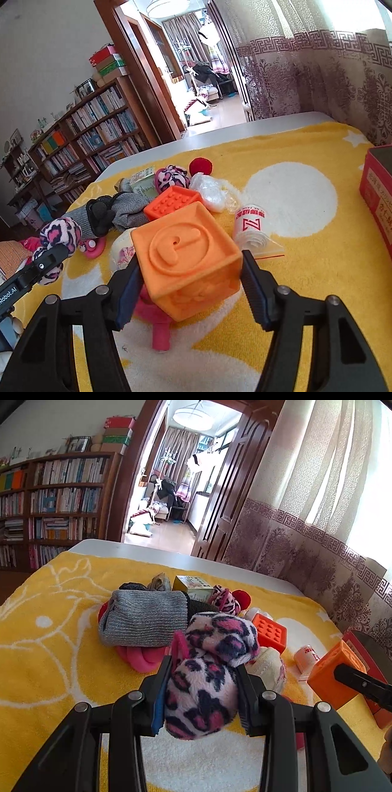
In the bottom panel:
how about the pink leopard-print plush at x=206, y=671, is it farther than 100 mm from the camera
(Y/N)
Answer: N.
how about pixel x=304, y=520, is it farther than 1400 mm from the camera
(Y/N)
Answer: N.
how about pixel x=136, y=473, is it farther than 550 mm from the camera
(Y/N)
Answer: Y.
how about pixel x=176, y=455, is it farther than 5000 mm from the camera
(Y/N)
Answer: N.
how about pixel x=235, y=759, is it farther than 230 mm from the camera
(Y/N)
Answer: N.
